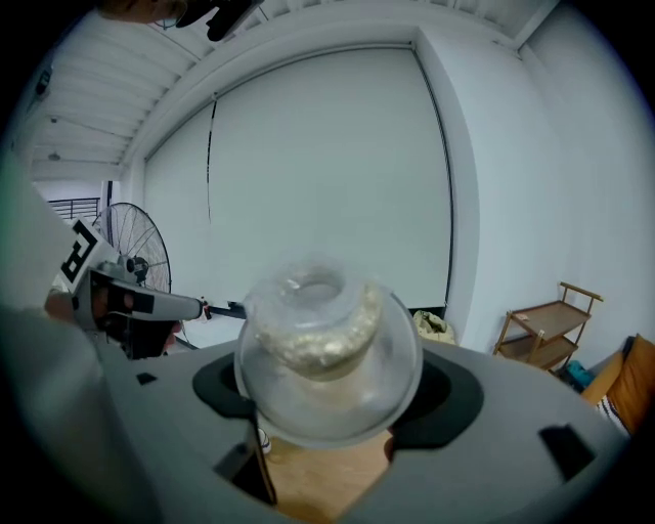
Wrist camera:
(1) Where along the depth axis is the spot at (379, 234), counting from the camera, in centimeters? Just the number.
Solution: 79.8
(2) How much distance separates the camera from the spot at (425, 143), in centimeters? Just the number.
Solution: 63.5
(3) What's the z-distance of the spot at (258, 158) from the camera, in centimeters? Just the number.
Solution: 83.4
(4) How far away from the viewer does the spot at (311, 171) sit, in centimeters? Just the number.
Solution: 79.3
(5) I'd like the distance from the camera to the spot at (390, 228). (in centimeters) Just the number.
Solution: 77.8
